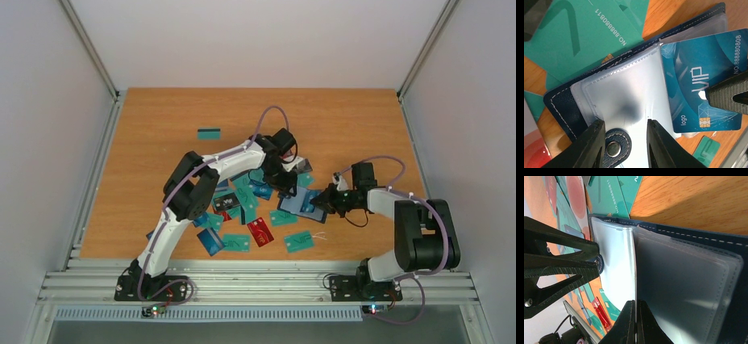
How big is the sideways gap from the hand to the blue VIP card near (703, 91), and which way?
58 mm to the right
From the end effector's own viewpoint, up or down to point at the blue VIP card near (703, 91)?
up
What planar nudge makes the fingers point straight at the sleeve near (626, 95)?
0 mm to the right, then 16 mm up
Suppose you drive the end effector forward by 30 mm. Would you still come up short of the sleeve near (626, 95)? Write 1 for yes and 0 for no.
0
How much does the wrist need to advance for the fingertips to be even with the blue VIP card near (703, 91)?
25 mm
